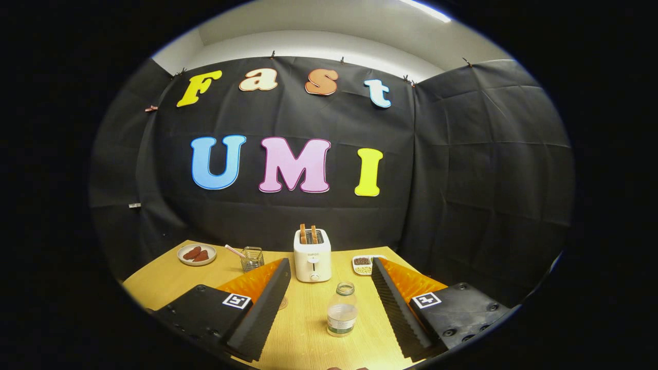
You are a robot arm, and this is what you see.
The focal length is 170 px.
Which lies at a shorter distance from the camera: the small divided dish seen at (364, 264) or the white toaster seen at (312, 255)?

The closer one is the white toaster.

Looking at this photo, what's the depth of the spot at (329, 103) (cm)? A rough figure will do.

The camera is 86 centimetres from the spot at (329, 103).

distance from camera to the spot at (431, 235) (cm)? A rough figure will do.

93 centimetres, roughly.

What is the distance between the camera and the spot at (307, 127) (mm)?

Maybe 835 millimetres.

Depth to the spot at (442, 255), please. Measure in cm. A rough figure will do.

Somewhere near 83 centimetres.

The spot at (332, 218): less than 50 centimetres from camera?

no

